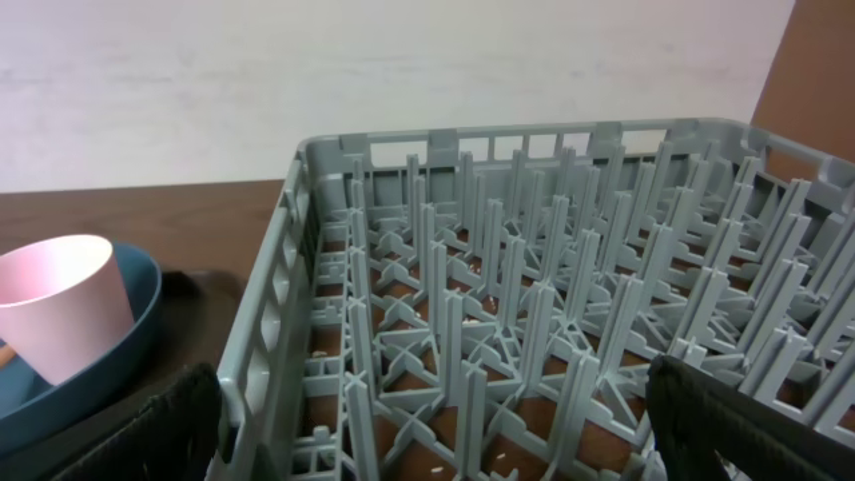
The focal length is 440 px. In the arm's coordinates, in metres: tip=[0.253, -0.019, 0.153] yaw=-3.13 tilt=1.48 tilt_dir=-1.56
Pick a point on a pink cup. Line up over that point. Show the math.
Pink cup: pixel (67, 318)
Where the gripper would land: below the picture
Offset right in the picture ≈ -0.215 m
Offset up in the picture ≈ 0.130 m
Picture right, in the arm's axes = (cos(yaw), sin(yaw)) = (cos(-3.13), sin(-3.13)) = (-1.000, -0.012)
Picture up, in the arm's axes = (-sin(yaw), cos(yaw)) = (0.012, -1.000)
Move = offset right × picture right + offset up × picture up = -0.215 × (-1.000, -0.012) + 0.130 × (0.012, -1.000) = (0.217, -0.127) m
Target = tip + move = (0.253, -0.019) + (0.217, -0.127) = (0.470, -0.146) m
Length of the move = √(0.217² + (-0.127)²) = 0.251 m
Already lined up (within 0.02 m)? 0.251 ≥ 0.02, so no
